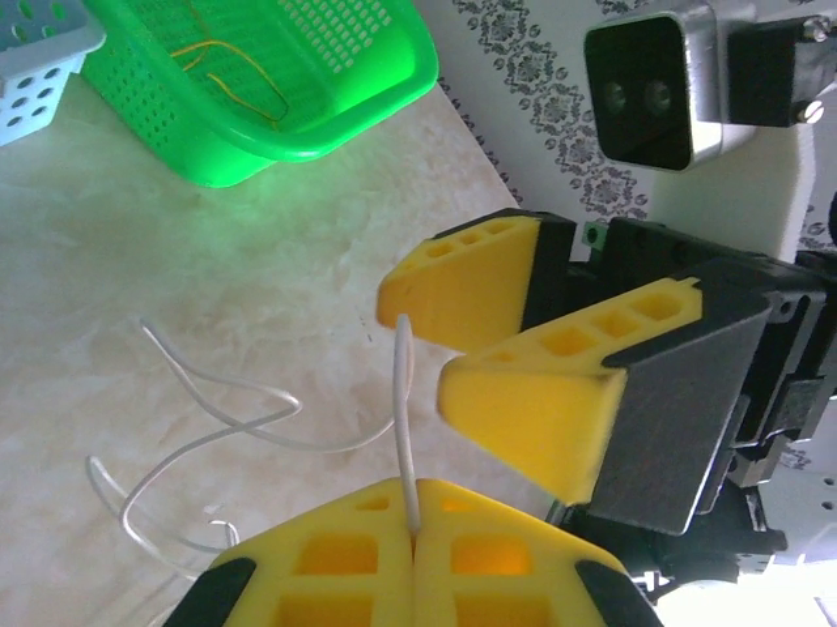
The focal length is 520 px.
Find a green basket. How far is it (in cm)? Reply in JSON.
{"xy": [347, 62], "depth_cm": 45.0}
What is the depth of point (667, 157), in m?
0.144
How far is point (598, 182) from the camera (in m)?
0.639
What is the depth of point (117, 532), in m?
0.241
